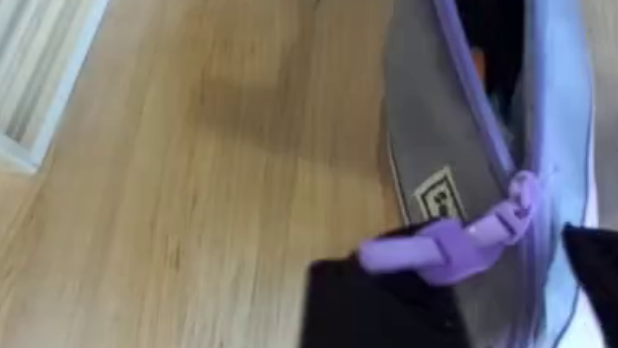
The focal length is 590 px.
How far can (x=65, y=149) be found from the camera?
13.38 inches

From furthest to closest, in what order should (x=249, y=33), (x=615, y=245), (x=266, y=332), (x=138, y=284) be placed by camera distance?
(x=249, y=33), (x=138, y=284), (x=266, y=332), (x=615, y=245)

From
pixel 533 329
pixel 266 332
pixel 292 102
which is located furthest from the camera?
pixel 292 102

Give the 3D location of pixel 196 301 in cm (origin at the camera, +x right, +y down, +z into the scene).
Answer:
(-5.3, 6.1, 28.7)

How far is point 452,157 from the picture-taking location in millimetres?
210

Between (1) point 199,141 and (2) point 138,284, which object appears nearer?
(2) point 138,284

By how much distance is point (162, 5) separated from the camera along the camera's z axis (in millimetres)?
367

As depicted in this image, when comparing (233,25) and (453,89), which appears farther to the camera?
(233,25)

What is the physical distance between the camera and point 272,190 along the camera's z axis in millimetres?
301

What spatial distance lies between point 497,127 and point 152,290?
185 mm

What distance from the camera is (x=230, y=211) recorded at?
0.991 feet

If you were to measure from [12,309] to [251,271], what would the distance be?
0.12 metres

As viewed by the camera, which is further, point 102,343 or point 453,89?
point 102,343

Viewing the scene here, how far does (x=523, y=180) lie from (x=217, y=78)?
0.20 meters

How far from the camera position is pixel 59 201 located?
1.073ft

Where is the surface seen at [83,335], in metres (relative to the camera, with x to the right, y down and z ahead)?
(-0.107, 0.078, 0.293)

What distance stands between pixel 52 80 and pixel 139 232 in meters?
0.11

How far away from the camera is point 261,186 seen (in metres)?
0.30

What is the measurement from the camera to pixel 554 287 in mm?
196

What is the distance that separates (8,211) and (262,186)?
139 millimetres

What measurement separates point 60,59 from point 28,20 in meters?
0.03

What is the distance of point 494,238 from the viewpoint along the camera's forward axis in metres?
0.18

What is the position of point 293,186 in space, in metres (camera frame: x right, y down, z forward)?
(-0.007, 0.007, 0.299)
